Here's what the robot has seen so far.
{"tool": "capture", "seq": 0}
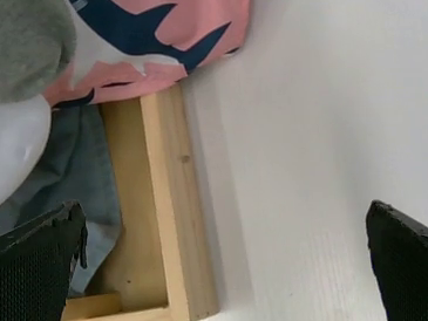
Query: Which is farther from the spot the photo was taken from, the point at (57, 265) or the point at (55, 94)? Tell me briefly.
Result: Looks like the point at (55, 94).
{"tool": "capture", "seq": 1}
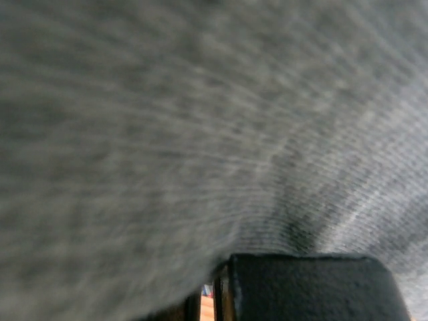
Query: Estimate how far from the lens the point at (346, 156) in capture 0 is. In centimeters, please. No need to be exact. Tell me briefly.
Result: About 36 centimeters.
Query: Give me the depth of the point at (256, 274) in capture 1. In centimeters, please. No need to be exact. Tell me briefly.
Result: 3 centimeters from the camera.
